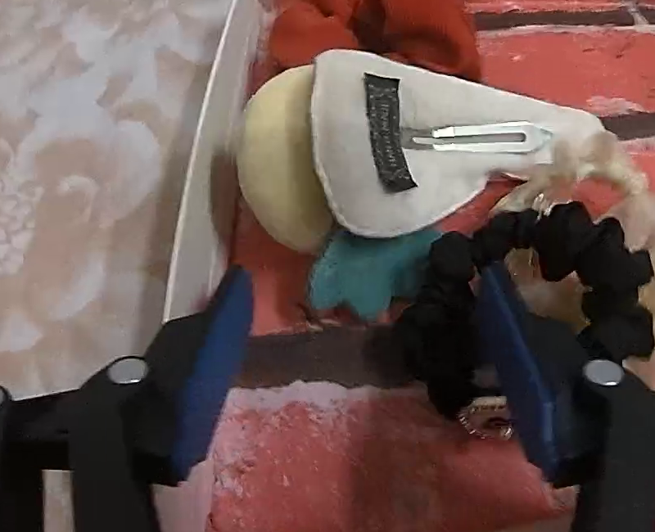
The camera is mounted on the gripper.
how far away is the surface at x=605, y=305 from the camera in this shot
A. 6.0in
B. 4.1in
B
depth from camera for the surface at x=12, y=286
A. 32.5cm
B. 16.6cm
B
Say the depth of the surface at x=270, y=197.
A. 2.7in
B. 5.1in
B
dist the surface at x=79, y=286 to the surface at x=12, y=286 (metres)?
0.031m.
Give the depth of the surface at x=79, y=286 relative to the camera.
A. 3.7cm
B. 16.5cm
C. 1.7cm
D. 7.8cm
B
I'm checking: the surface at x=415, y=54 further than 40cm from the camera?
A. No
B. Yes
A
